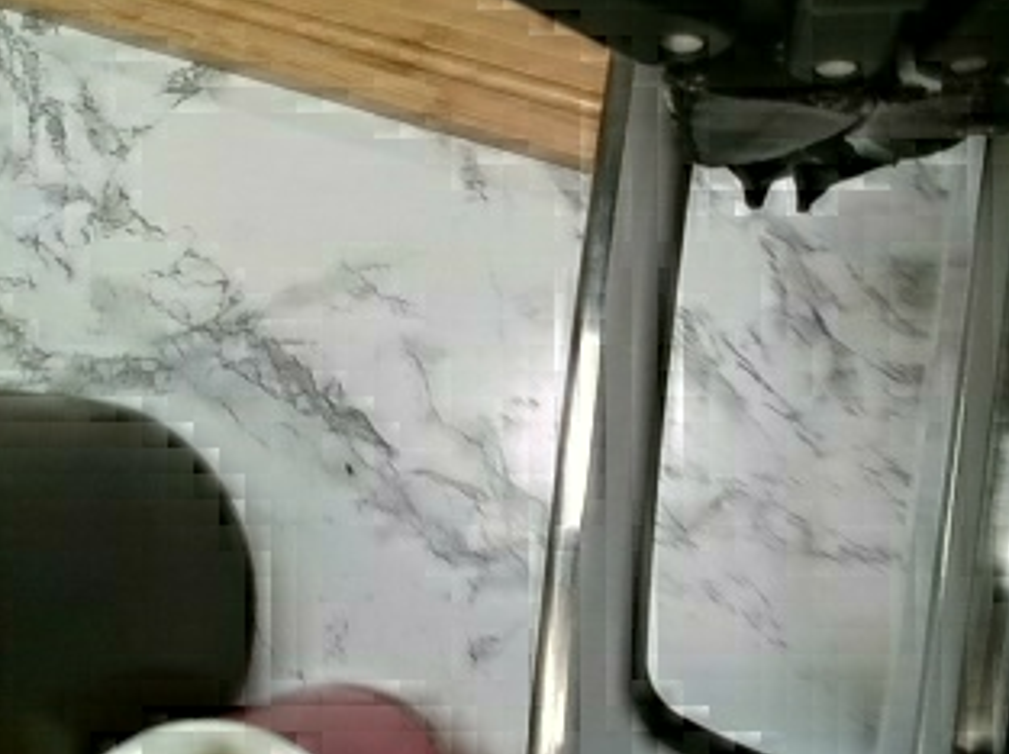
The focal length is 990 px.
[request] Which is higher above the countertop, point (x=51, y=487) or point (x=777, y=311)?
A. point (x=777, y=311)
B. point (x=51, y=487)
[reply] B
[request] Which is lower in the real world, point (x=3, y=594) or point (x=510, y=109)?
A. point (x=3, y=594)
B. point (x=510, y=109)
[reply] B
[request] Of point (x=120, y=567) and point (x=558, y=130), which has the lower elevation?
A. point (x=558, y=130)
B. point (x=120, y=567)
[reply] A
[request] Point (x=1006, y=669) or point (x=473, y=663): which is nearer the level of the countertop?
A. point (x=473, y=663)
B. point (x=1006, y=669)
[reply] A
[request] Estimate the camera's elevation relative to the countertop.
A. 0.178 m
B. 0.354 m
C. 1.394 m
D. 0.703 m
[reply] B
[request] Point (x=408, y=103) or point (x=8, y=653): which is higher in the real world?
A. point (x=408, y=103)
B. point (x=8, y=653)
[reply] B
